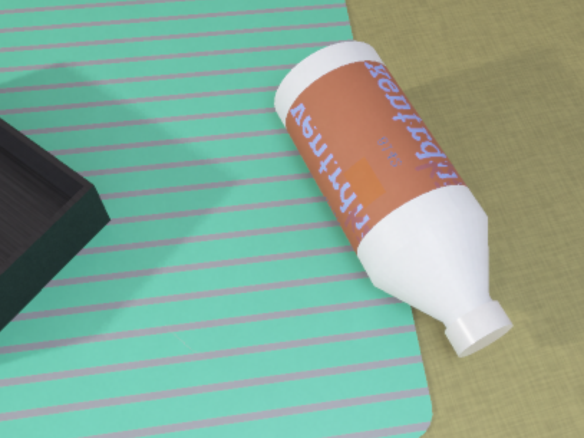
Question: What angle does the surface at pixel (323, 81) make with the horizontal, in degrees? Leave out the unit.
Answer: 23

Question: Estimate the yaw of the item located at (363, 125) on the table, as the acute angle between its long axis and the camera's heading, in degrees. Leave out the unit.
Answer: 26

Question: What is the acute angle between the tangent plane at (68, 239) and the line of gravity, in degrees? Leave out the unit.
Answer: 0

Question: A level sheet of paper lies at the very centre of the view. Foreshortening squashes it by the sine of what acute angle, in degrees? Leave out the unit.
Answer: 63

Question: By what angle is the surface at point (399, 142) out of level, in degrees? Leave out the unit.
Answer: 6

